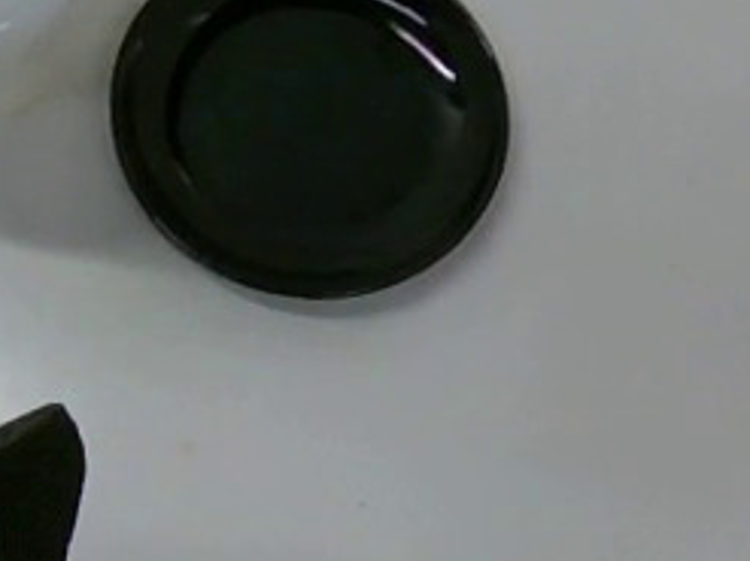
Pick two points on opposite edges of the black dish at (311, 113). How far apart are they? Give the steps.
True span: about 14.6 cm
Edges: (113, 116), (508, 116)
Span in pixels = 508 - 113 = 395 px
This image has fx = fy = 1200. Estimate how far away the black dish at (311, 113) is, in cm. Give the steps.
Depth = focal length * true span / span in pixels = 1200 * 14.6 / 395 = 44.4 cm
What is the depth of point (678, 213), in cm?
48.5
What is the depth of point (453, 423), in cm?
44.5
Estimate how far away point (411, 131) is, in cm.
45.7
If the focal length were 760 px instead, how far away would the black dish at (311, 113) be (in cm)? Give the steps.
Depth = focal length * true span / span in pixels = 760 * 14.6 / 395 = 28.1 cm
